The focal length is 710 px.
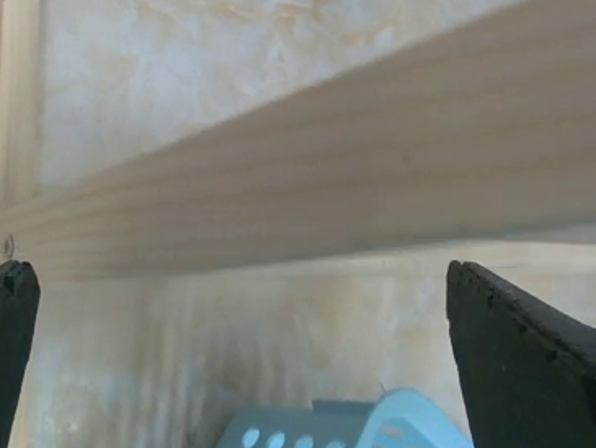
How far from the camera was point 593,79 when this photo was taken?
2.86 inches

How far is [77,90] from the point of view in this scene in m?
0.253

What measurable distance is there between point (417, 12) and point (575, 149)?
0.335m

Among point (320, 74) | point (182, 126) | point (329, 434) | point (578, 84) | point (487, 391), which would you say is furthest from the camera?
point (320, 74)

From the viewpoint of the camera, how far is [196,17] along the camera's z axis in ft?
0.959

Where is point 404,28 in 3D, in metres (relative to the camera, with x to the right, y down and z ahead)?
(0.056, -0.105, 0.380)

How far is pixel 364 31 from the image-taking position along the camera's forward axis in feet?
1.183

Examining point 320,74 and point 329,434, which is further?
point 320,74

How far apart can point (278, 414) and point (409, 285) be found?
0.125 meters

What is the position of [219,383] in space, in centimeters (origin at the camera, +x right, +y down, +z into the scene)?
(-3.2, 6.2, 28.0)

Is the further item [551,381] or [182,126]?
[182,126]

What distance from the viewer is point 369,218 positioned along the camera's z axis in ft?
0.313

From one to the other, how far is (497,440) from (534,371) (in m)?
0.022

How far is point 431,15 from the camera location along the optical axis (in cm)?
39.8

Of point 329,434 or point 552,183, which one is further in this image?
point 329,434

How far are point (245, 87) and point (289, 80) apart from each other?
0.086 ft

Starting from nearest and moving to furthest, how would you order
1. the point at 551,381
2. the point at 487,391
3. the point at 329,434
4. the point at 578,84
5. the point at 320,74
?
the point at 578,84 → the point at 551,381 → the point at 487,391 → the point at 329,434 → the point at 320,74

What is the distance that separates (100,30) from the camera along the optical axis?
0.860ft

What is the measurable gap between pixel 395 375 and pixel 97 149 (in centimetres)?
18.0

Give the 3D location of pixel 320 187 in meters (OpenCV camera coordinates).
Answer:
(0.003, -0.005, 0.102)

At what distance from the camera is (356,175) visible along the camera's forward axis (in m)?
0.096

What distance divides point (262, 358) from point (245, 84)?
11.7 cm

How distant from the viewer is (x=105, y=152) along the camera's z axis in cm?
25.8
